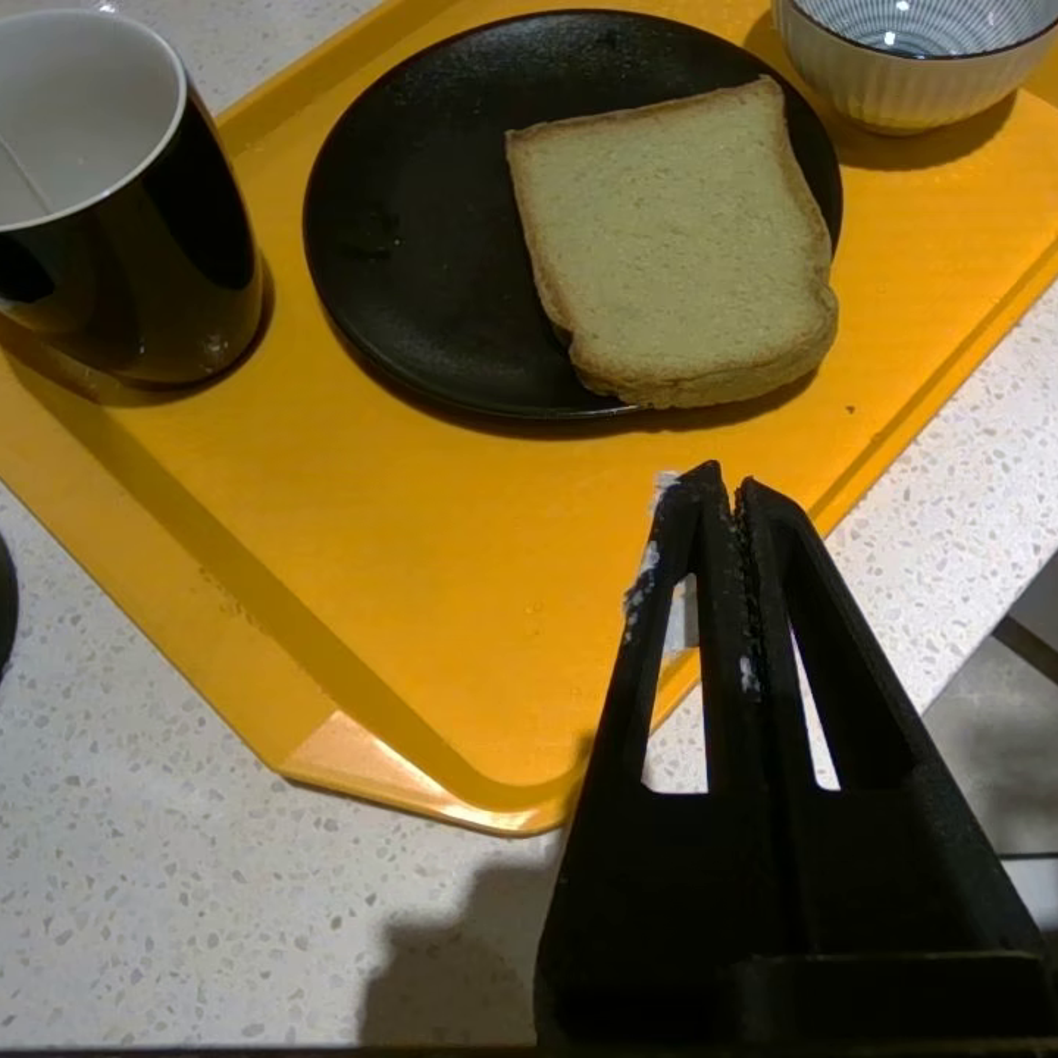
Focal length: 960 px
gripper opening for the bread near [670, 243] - 10.5 cm
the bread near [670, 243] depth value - 34.7 cm
